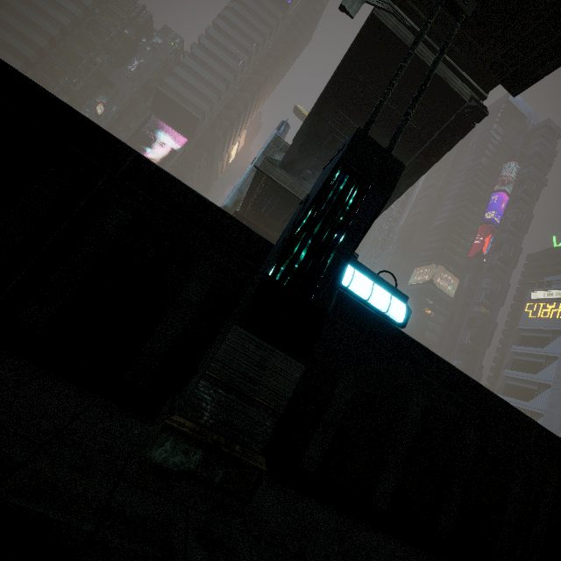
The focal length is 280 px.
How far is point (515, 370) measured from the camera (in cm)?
6206

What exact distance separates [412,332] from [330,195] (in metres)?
77.7

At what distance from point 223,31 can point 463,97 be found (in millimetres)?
68783

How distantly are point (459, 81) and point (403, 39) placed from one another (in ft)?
7.84

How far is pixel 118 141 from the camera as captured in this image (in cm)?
268

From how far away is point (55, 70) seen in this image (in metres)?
51.9

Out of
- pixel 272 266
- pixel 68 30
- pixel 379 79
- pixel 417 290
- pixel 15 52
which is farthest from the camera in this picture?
pixel 417 290

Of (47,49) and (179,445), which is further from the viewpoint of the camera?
(47,49)

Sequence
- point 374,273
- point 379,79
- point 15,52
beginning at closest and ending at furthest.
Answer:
1. point 374,273
2. point 379,79
3. point 15,52

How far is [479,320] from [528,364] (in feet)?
44.8

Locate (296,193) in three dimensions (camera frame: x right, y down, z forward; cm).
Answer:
(73, -394, 1266)

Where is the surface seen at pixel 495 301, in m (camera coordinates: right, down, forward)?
(56.10, 5.37, 73.12)

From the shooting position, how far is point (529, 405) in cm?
5581

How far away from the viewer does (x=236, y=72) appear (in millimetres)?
57688

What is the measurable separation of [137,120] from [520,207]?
100773mm

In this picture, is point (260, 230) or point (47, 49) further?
point (47, 49)

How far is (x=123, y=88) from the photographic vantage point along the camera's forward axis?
5494cm

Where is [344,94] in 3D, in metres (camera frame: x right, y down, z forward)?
(2.30, -6.73, 10.14)

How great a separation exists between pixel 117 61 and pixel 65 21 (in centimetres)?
909

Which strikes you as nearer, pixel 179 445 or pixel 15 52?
pixel 179 445

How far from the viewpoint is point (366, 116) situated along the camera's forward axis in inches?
409

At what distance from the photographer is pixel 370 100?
10062 millimetres

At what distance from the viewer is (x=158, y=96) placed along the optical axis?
53.1 meters
